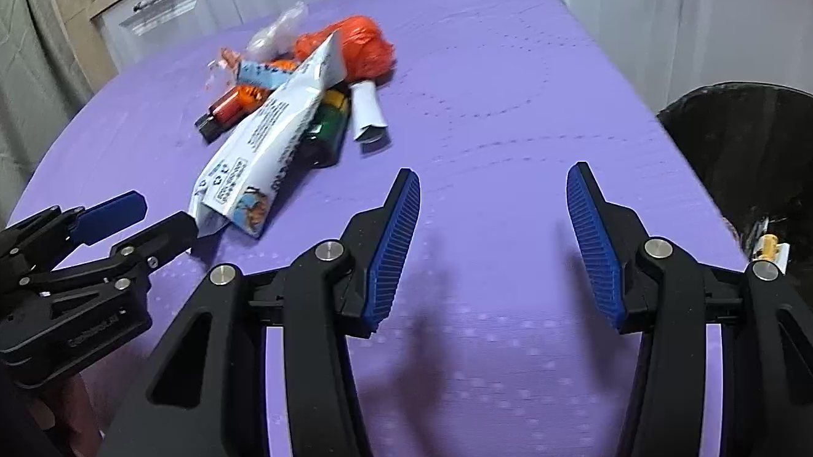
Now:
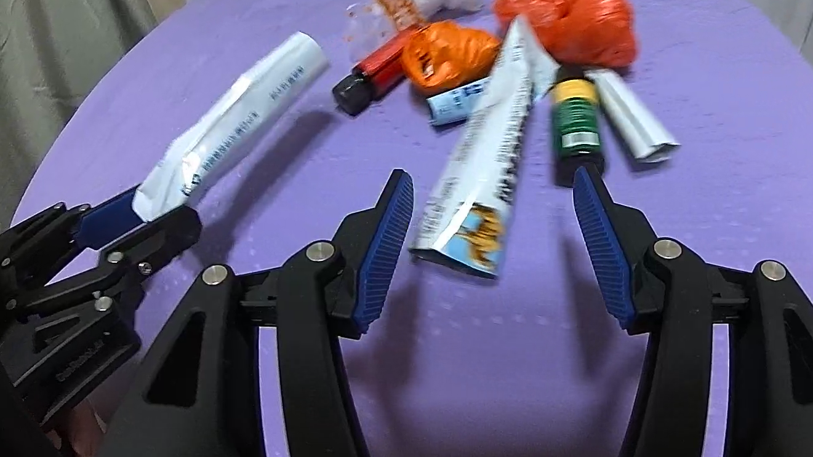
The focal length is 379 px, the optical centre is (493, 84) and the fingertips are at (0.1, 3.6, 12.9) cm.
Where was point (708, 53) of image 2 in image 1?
[474, 51]
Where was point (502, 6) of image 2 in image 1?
[296, 45]
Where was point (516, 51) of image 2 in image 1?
[299, 78]
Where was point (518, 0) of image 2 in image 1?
[306, 39]
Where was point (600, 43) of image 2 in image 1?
[350, 60]
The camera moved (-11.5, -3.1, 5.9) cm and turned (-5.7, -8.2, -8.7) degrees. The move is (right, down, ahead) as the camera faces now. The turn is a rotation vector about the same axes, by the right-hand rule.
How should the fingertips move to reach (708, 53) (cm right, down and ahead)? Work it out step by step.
In image 1: (474, 51)
Lens distortion: too large to triangulate
Depth by eye ≈ 23.1 cm
Right of the camera ≈ 14.9 cm
Down from the camera ≈ -2.2 cm
From the fingertips = (right, down, depth) - fingertips = (14.9, -2.2, 23.1) - (0.1, 3.6, 12.9) = (14.8, -5.8, 10.2) cm
Between the fingers? no
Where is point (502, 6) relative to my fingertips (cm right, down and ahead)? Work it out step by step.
In image 1: (296, 45)
Lens distortion: too large to triangulate
Depth by eye ≈ 23.5 cm
Right of the camera = (x - centre x) · depth / focal length = (502 - 493) · 23.5 / 379 = 0.6 cm
Down from the camera = (y - centre y) · depth / focal length = (6 - 84) · 23.5 / 379 = -4.8 cm
From the fingertips = (right, down, depth) - fingertips = (0.6, -4.8, 23.5) - (0.1, 3.6, 12.9) = (0.5, -8.4, 10.6) cm
Between the fingers? no
